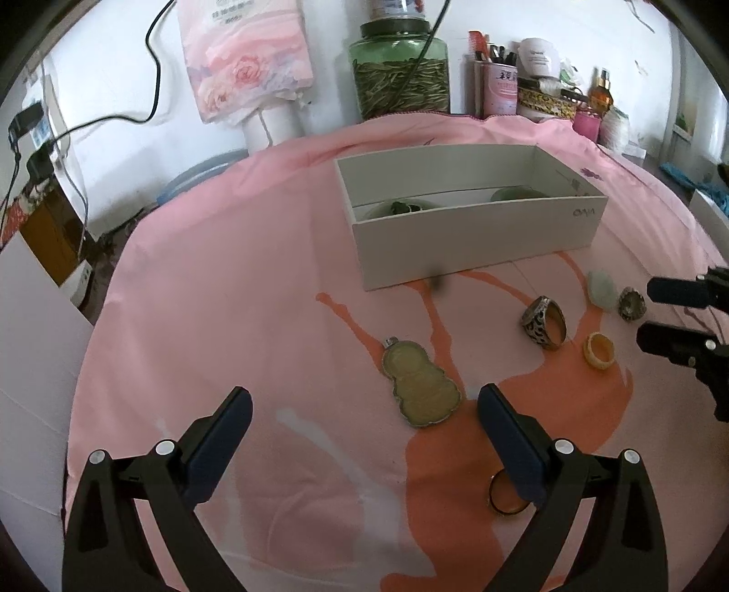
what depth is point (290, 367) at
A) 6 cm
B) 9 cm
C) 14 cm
C)

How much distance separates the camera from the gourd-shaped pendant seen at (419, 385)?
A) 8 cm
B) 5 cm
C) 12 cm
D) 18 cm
C)

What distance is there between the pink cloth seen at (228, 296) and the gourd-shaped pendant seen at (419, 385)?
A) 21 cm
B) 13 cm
B)

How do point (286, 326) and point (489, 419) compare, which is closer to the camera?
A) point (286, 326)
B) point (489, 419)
B)

